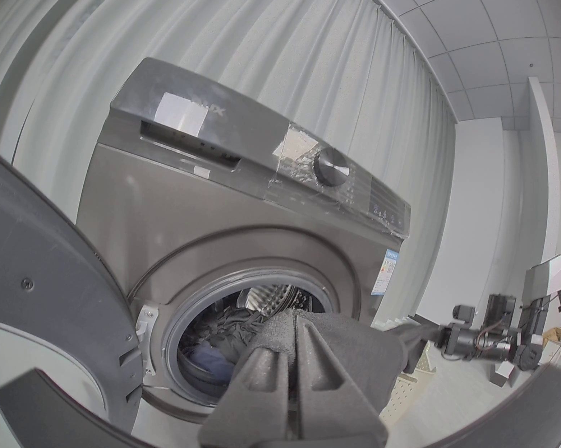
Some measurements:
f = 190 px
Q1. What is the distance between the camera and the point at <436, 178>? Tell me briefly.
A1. The distance between the lens and the point at <436, 178> is 161.7 cm.

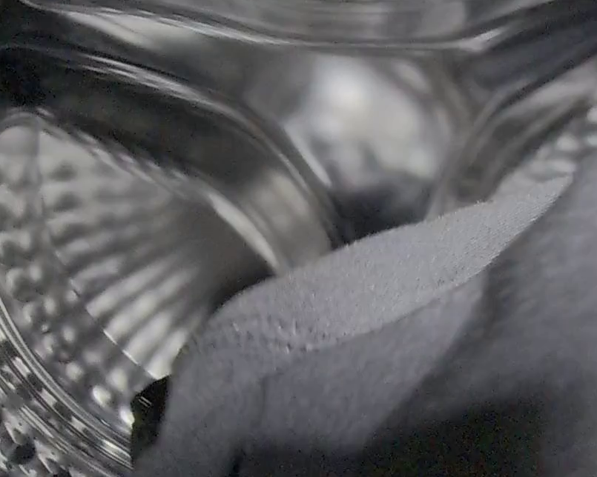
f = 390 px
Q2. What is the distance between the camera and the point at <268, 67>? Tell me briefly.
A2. The distance between the lens and the point at <268, 67> is 18.3 cm.

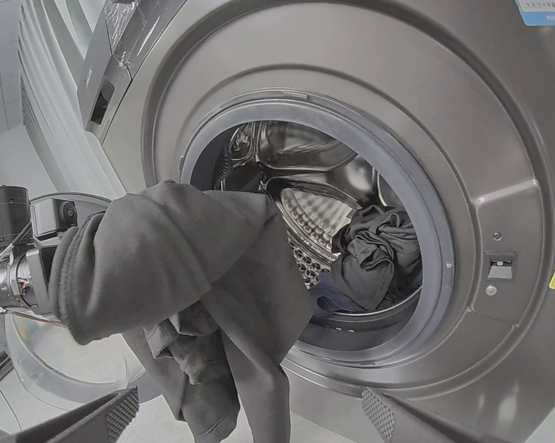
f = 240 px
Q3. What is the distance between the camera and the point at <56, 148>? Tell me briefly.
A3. The distance between the lens and the point at <56, 148> is 165.2 cm.

